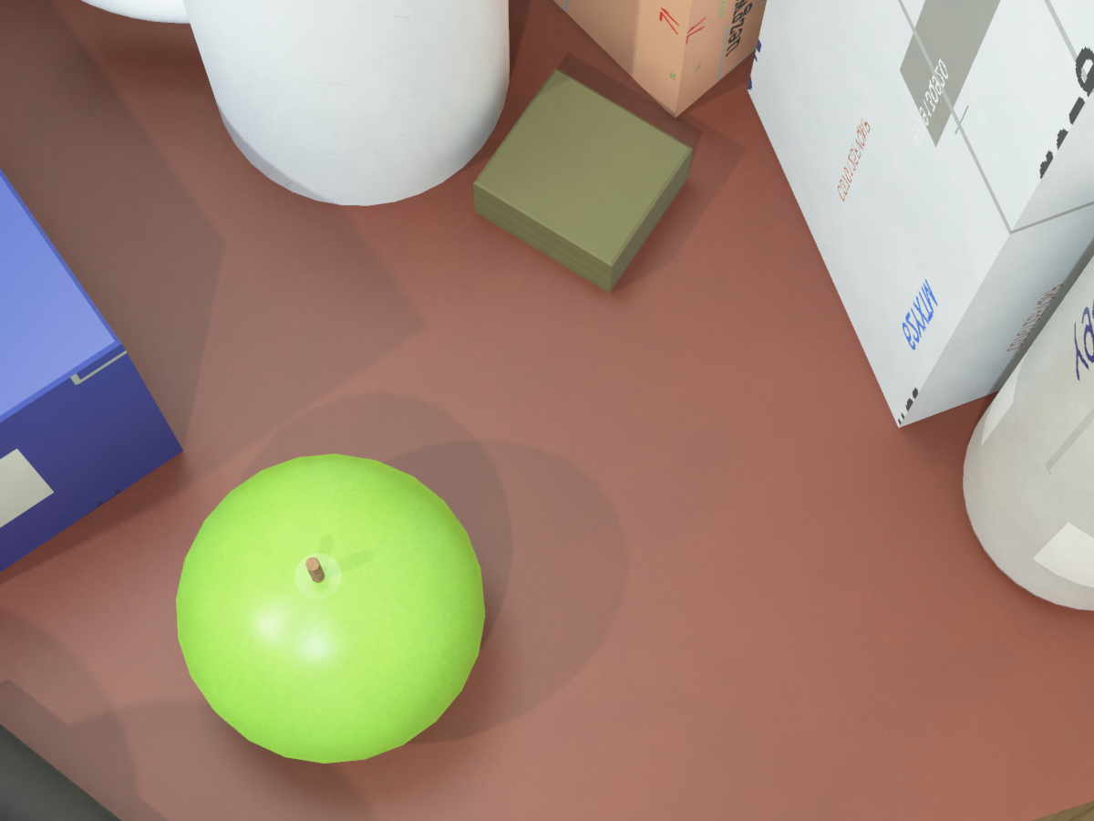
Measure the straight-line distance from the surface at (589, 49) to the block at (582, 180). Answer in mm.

Roughly 43 mm.

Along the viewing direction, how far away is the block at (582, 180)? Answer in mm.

The depth is 450 mm.

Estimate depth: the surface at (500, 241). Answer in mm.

The depth is 465 mm.

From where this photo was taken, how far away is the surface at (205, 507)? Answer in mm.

It's roughly 446 mm from the lens.

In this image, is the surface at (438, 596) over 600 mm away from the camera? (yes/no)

no

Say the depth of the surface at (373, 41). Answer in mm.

I'd estimate 394 mm.

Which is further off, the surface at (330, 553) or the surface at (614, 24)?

The surface at (614, 24) is further away.

